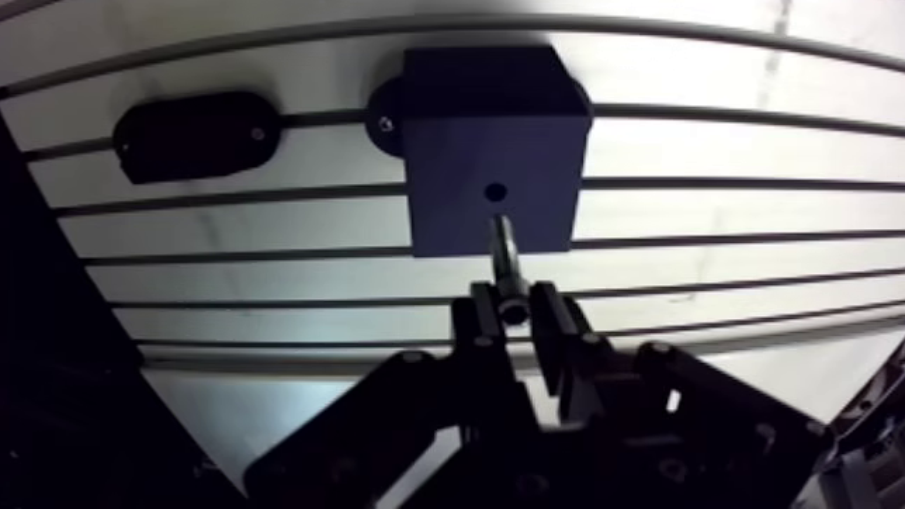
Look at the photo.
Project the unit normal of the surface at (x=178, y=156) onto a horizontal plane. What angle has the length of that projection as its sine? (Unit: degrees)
13°

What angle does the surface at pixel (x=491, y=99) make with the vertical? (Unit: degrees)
1°

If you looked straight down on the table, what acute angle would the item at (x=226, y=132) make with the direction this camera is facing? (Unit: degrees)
87°

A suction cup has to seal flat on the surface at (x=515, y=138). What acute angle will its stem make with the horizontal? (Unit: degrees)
89°

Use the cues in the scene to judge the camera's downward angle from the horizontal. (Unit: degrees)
45°

